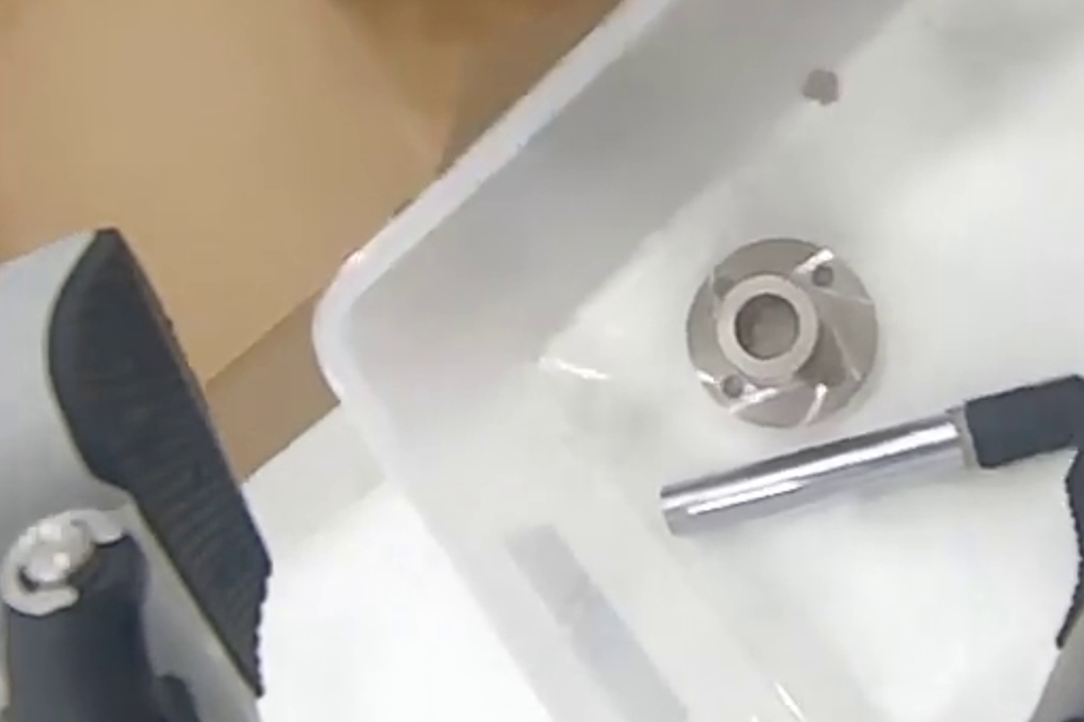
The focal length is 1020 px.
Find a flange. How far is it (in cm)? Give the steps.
Position in the image: (784, 346)
Endpoints: (741, 246), (821, 419)
Size in pixels = √((821 − 741)² + (419 − 246)²) = 191 px
Physical size ≈ 5.6 cm
Distance = focal length × physical size / size in pixels = 1020 × 5.6 / 191 = 29.9 cm
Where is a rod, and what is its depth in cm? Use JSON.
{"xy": [833, 466], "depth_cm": 29.0}
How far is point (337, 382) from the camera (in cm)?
24.8
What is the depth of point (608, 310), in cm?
32.6
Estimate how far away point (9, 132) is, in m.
0.43
